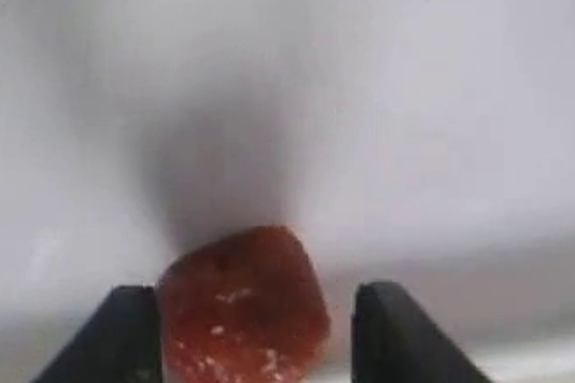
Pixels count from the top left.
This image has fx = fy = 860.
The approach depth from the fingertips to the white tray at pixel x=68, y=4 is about 2.9 centimeters.
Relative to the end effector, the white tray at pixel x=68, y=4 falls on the left.
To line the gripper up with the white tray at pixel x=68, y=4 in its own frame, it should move 2.9 centimeters left and 4.3 centimeters up.
